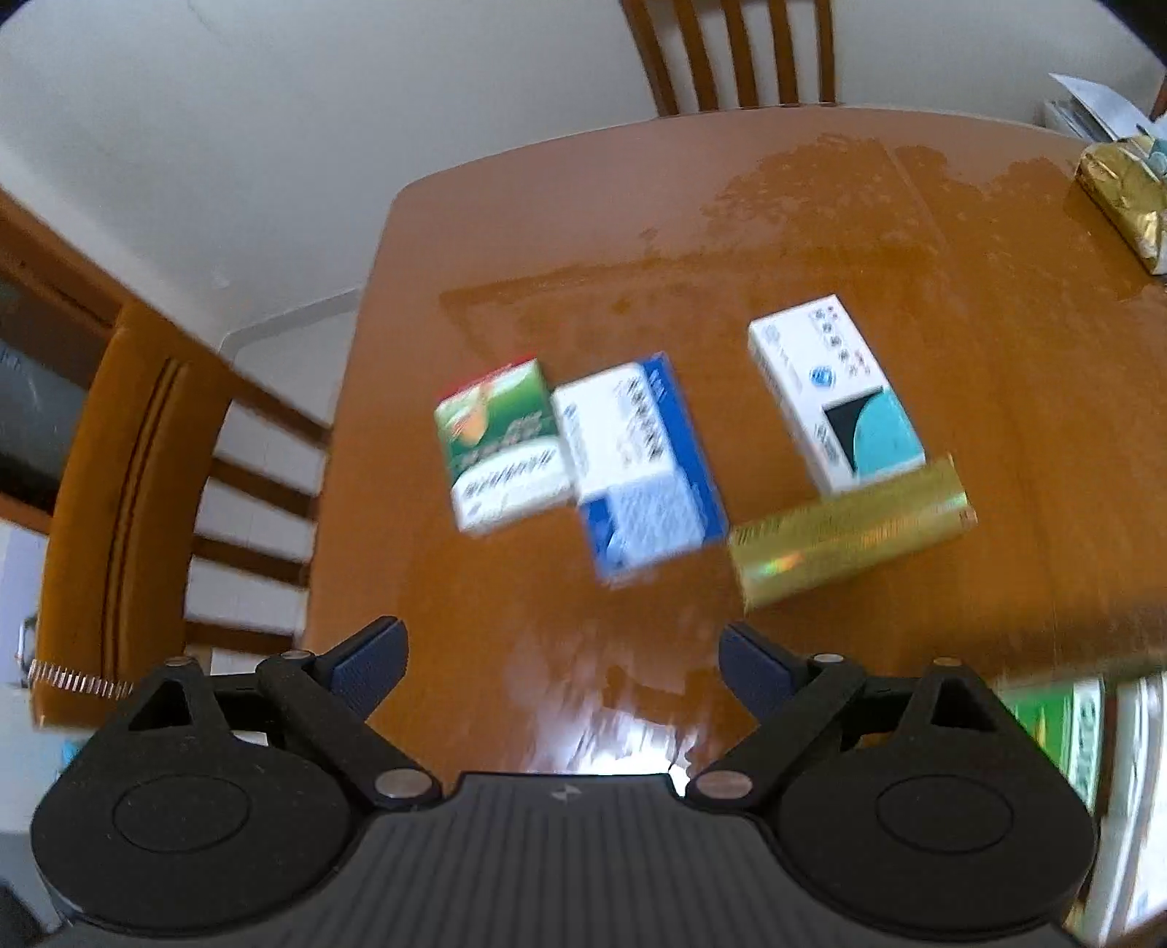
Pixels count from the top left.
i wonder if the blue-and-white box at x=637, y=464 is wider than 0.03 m Yes.
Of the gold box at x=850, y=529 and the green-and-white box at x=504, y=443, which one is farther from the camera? The green-and-white box.
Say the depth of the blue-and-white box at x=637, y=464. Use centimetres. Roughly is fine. 27 cm.
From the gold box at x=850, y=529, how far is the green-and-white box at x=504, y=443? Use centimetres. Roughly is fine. 18 cm.
